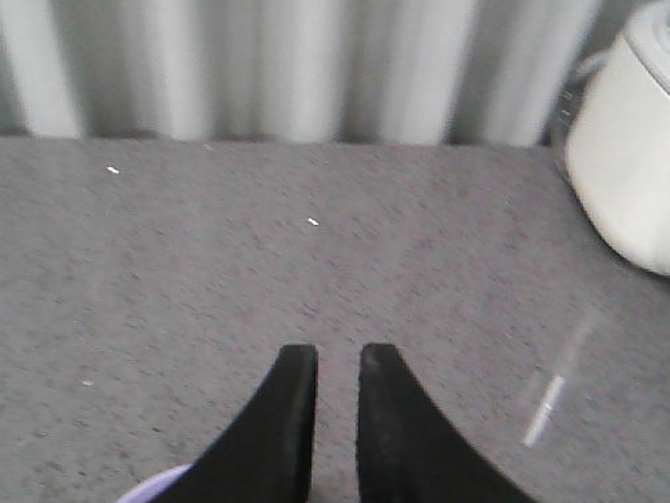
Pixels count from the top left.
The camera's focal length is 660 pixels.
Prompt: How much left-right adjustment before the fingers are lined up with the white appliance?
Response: right: 0.242 m

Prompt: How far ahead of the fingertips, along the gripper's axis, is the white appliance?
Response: around 0.375 m

